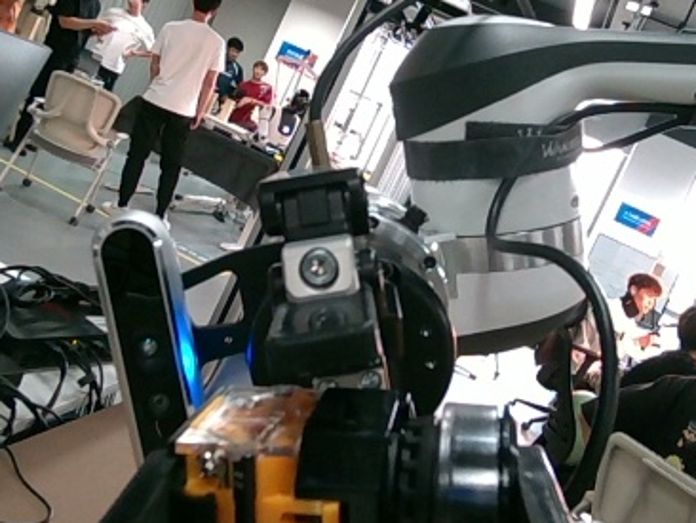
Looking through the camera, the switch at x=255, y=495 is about 144 millimeters away.
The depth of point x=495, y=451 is 144 millimeters.
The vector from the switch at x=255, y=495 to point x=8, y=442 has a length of 869 millimeters.
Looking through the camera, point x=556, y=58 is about 371 millimeters away.
